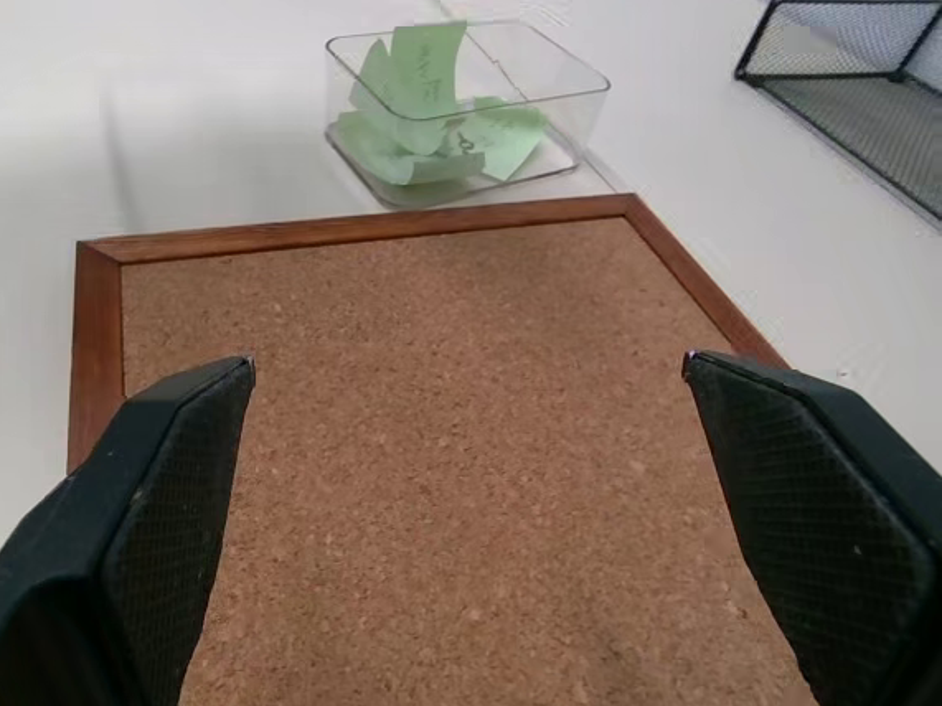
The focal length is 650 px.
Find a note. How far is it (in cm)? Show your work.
Pixel: (360, 139)
Edge pixels: (335, 134), (462, 177)
Span in pixels = √((462 - 335)² + (177 - 134)²) = 134 px
Physical span ≈ 7.4 cm
Distance from the camera = focal length · physical span / span in pixels = 650 · 7.4 / 134 = 35.9 cm
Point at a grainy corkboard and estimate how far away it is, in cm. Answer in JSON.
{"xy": [477, 523], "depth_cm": 21.5}
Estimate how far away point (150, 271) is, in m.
0.281
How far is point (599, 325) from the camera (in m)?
0.292
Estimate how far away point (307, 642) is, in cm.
18.2
